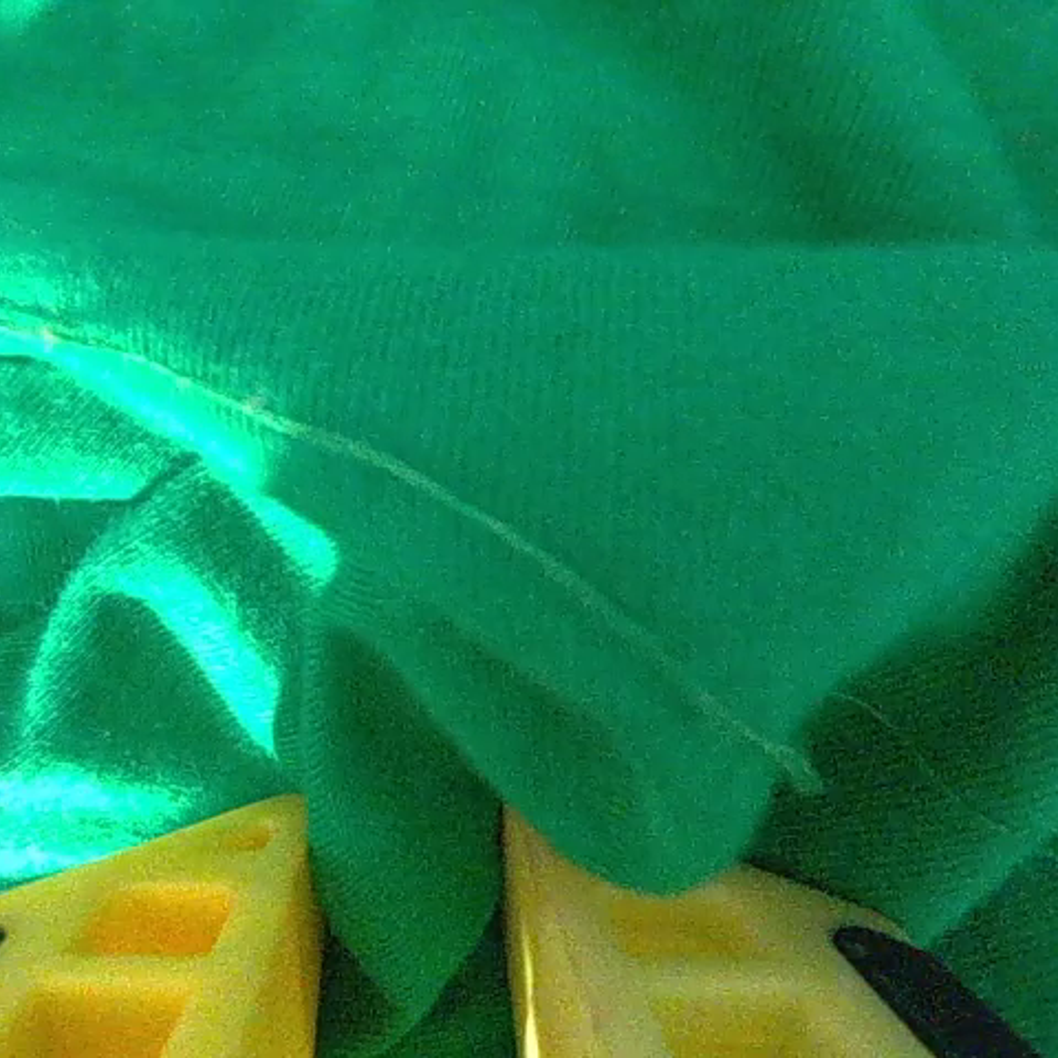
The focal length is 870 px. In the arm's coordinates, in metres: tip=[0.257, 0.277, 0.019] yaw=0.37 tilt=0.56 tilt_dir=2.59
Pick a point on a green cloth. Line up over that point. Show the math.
Green cloth: pixel (426, 413)
Spot straight below the gripper: (422, 838)
Gap right in the picture ≈ 0.008 m
Gap up in the picture ≈ 0.044 m
Picture right, in the arm's axes = (cos(yaw), sin(yaw)) = (cos(0.37), sin(0.37)) = (0.932, 0.362)
Picture up, in the arm's axes = (-sin(yaw), cos(yaw)) = (-0.362, 0.932)
Move = gap right * picture right + gap up * picture up = 0.008 * (0.932, 0.362) + 0.044 * (-0.362, 0.932) = (-0.008, 0.044) m
Target = tip + move = (0.257, 0.277) + (-0.008, 0.044) = (0.249, 0.321) m
Distance to move = sqrt((-0.008)^2 + 0.044^2) = 0.045 m
Lined up to begin with (within 0.02 m)? 0.045 >= 0.02, so no
